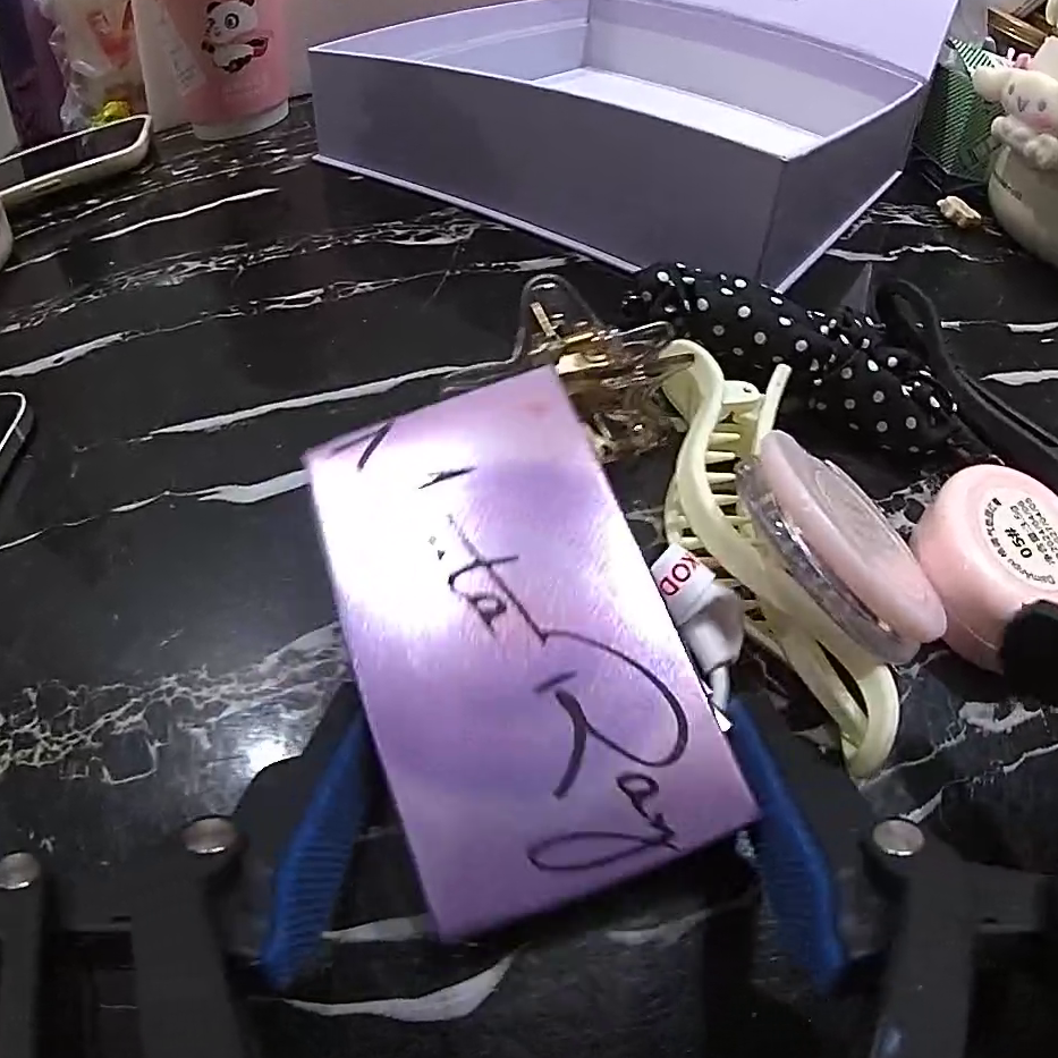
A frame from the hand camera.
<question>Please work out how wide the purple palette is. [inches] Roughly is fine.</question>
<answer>2 in, roughly.</answer>
